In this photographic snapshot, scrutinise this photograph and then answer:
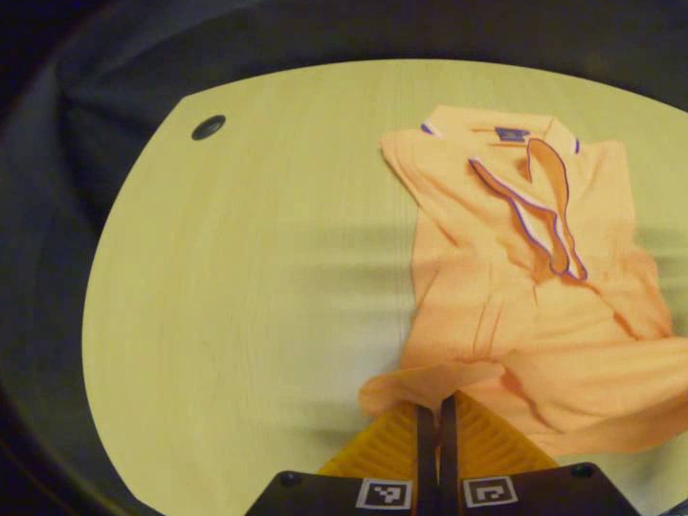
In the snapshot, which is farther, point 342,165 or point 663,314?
point 342,165

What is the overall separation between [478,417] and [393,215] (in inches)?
9.06

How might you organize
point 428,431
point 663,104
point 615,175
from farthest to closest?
point 663,104 > point 615,175 > point 428,431

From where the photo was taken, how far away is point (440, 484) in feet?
0.195

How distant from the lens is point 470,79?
37.3 centimetres

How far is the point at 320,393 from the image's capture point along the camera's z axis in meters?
0.230

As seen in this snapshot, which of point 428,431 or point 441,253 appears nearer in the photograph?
point 428,431

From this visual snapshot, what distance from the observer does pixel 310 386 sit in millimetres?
235

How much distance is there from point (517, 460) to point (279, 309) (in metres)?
0.238

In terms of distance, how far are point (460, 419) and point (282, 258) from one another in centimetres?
23.7

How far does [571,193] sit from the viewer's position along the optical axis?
234mm

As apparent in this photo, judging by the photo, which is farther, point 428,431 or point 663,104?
point 663,104

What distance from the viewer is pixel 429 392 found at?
11.7 cm

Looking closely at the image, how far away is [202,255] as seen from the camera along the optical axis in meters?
0.332

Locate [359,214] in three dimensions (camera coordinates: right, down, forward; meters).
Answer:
(0.014, -0.048, 0.302)

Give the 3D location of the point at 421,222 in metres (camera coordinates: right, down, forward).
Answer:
(0.072, -0.038, 0.280)

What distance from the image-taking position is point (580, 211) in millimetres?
227

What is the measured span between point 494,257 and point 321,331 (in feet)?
0.538

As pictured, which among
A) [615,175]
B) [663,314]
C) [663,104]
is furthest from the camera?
[663,104]

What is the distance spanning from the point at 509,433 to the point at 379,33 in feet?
1.856

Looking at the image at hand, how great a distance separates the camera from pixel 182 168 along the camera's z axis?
41.1 centimetres

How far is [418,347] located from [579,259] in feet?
0.544

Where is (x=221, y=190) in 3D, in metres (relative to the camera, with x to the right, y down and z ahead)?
(-0.164, -0.096, 0.369)
